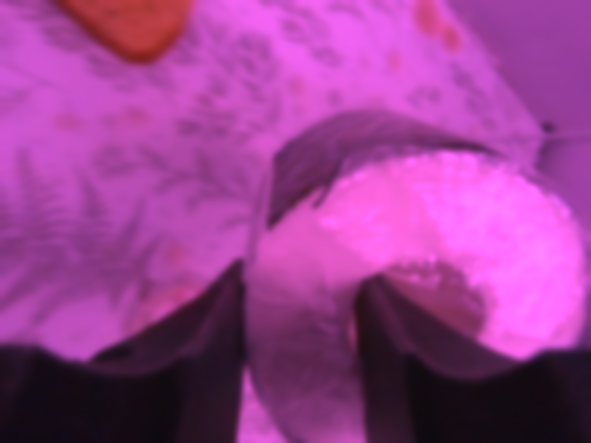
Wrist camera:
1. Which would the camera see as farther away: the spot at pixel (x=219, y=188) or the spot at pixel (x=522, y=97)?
the spot at pixel (x=522, y=97)
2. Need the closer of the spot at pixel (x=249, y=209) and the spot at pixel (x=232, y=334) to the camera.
Pretty sure it's the spot at pixel (x=232, y=334).
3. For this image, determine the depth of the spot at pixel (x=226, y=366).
Approximately 0.096 metres.
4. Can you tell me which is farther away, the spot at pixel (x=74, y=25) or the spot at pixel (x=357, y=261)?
The spot at pixel (x=74, y=25), I'd say.
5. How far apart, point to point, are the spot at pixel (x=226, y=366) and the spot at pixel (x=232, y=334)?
Approximately 0.008 metres.
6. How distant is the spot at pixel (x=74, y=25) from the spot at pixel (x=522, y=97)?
About 0.498 metres, straight-line.
